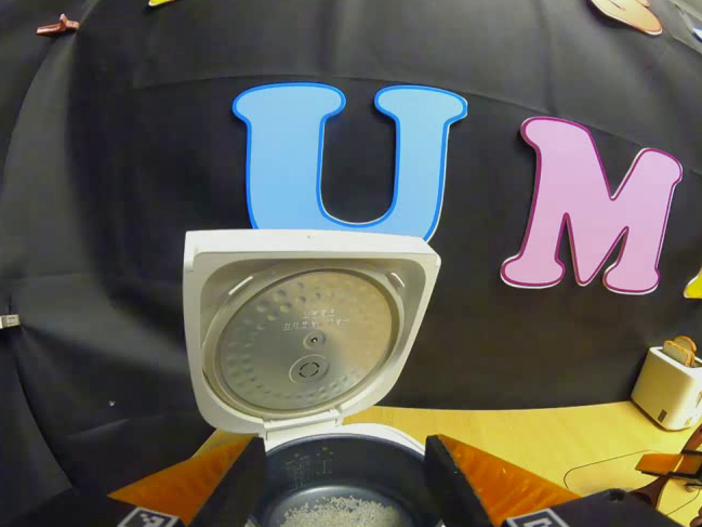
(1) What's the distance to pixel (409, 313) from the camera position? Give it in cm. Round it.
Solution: About 35 centimetres.
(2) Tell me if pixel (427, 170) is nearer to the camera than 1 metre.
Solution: Yep
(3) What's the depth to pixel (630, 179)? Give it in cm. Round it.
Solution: Estimated at 42 centimetres.
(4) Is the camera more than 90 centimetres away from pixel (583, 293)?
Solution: Nope
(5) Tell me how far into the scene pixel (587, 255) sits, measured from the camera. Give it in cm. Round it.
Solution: 47 centimetres, roughly.
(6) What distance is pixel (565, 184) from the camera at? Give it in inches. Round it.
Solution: 17 inches, roughly.
